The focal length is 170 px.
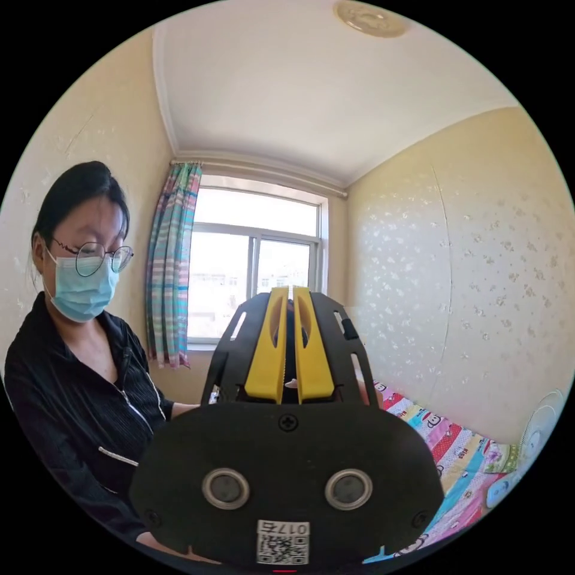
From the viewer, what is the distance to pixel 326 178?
1.95 meters

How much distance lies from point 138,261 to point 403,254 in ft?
8.20

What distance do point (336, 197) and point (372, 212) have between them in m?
0.63

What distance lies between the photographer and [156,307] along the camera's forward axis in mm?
1279

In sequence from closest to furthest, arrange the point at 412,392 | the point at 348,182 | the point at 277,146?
the point at 412,392
the point at 277,146
the point at 348,182

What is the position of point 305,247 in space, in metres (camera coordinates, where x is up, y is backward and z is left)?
(0.618, -2.186, -0.239)

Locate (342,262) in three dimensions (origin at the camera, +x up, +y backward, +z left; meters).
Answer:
(0.403, -2.120, -0.718)

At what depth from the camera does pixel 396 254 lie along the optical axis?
1413 millimetres

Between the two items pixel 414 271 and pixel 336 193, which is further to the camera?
pixel 336 193

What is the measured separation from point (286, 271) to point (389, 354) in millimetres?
1513

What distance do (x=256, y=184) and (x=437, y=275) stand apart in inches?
82.42

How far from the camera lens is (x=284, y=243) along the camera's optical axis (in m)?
2.08

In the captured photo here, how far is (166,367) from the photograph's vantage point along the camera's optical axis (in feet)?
4.80

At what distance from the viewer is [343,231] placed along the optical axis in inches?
83.48

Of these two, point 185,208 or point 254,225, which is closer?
point 185,208

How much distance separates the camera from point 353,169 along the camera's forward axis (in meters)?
1.73

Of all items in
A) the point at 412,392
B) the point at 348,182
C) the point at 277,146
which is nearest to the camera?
the point at 412,392

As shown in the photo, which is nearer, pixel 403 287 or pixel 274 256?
pixel 403 287

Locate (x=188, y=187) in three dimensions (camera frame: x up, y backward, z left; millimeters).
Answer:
(1071, -1331, 1007)

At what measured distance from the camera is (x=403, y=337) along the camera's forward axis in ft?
4.21

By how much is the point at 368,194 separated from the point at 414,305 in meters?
1.41

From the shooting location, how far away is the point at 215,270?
5.830 ft

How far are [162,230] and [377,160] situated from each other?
2.48 meters
